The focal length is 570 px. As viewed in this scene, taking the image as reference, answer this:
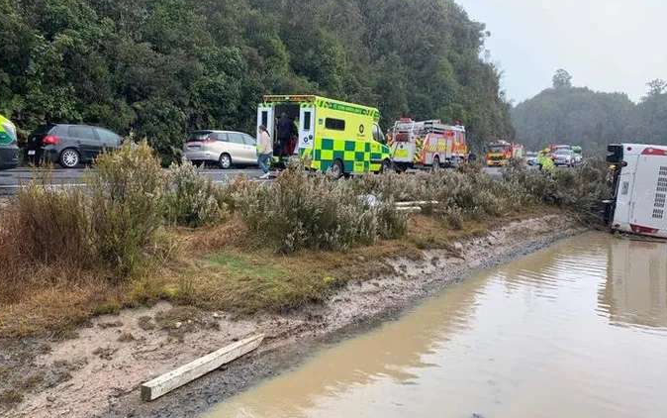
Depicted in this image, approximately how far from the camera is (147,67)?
876 inches

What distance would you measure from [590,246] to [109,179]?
1151cm

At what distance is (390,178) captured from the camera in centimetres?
1227

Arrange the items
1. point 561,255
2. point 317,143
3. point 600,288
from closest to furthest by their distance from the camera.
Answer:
point 600,288, point 561,255, point 317,143

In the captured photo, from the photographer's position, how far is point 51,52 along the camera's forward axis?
1893cm

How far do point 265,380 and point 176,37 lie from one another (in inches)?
886

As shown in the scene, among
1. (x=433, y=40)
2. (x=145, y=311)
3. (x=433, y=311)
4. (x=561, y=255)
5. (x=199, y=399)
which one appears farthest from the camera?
(x=433, y=40)

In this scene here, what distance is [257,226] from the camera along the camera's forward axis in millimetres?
7635

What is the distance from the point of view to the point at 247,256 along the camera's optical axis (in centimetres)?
699

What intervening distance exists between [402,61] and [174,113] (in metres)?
31.9

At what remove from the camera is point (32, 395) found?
3.83 m

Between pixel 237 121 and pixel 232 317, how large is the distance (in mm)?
22163

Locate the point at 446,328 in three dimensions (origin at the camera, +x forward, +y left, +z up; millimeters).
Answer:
(6531, -1305, -1373)

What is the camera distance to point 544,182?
16691mm

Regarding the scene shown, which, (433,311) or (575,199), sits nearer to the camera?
(433,311)

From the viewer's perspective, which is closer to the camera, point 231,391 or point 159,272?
point 231,391

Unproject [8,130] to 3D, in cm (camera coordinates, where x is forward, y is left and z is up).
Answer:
(1038, 594, 144)

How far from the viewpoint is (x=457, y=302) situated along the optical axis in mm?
7679

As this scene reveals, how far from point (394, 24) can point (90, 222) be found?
164ft

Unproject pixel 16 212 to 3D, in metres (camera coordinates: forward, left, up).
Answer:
(5.31, 2.97, -0.03)

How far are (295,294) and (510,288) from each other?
4.00 meters

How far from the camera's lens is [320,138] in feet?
54.0
